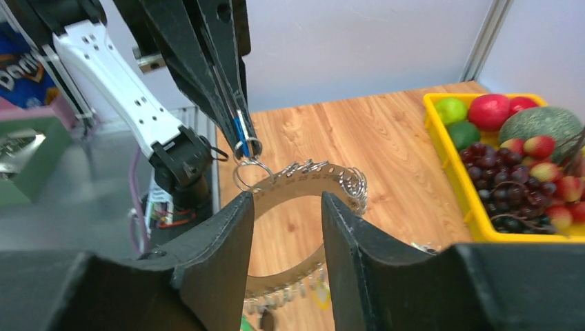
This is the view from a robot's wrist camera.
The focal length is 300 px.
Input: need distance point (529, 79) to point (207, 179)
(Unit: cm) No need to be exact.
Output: 77
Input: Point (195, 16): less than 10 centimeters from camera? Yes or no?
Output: no
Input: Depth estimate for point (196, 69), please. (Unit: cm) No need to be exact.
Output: 16
